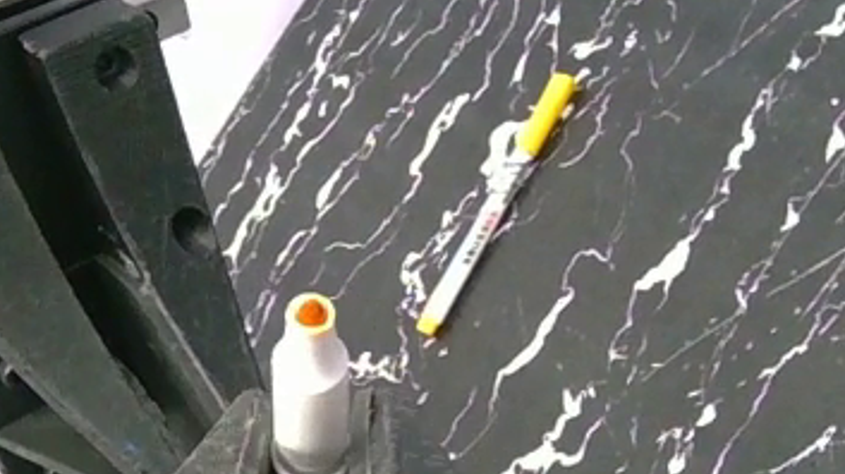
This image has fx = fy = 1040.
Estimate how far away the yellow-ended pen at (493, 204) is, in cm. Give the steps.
Physical size ≈ 14.2 cm
Opposite edges: (421, 330), (568, 75)
Size in pixels = √((568 − 421)² + (330 − 75)²) = 294 px
Distance from the camera = focal length × physical size / size in pixels = 1040 × 14.2 / 294 = 50.2 cm
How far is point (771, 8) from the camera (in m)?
0.441
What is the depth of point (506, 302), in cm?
48.2
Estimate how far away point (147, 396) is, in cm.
20.5
